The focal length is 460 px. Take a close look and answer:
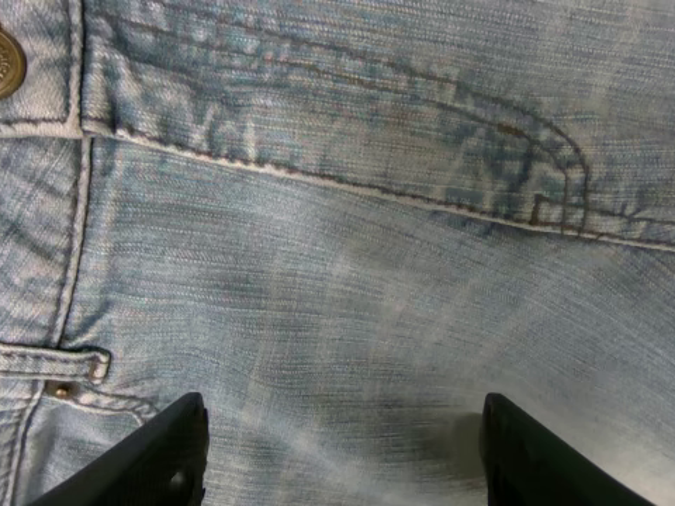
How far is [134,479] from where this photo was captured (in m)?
0.065

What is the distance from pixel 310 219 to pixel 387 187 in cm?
3.5

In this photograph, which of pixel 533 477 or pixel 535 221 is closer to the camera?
pixel 533 477

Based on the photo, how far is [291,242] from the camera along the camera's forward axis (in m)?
0.195

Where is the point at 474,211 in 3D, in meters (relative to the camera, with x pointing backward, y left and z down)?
(-0.192, -0.058, -0.018)

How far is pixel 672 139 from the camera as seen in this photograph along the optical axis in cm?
18.8

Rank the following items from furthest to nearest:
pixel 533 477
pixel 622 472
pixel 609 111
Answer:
1. pixel 622 472
2. pixel 609 111
3. pixel 533 477

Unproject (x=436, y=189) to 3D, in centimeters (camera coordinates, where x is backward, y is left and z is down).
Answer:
(-18.9, -4.1, -2.7)

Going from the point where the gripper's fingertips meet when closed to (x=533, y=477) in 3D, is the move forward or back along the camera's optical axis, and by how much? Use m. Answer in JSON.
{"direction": "back", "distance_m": 0.026}

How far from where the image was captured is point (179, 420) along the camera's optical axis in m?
0.082

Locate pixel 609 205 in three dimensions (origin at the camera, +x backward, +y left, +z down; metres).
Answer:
(-0.192, -0.117, -0.020)

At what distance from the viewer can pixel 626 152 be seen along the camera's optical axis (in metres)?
0.188

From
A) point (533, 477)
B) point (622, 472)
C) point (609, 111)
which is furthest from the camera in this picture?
point (622, 472)

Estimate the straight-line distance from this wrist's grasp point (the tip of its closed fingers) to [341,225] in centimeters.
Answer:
10.9

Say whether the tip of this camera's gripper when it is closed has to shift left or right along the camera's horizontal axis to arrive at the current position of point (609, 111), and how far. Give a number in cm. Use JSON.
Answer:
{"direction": "right", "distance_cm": 11.2}

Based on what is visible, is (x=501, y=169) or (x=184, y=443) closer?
(x=184, y=443)

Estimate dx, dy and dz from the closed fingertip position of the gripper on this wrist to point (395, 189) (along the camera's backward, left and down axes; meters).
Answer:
(-0.093, -0.023, -0.060)

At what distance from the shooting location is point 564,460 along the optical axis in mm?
65

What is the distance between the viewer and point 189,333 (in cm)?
20.0

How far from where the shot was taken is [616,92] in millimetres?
184

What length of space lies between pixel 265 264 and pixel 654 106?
0.177 m

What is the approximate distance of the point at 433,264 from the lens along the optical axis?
0.203 metres

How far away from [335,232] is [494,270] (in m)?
0.073

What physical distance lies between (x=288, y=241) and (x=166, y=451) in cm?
12.5

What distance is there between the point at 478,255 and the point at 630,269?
0.069m
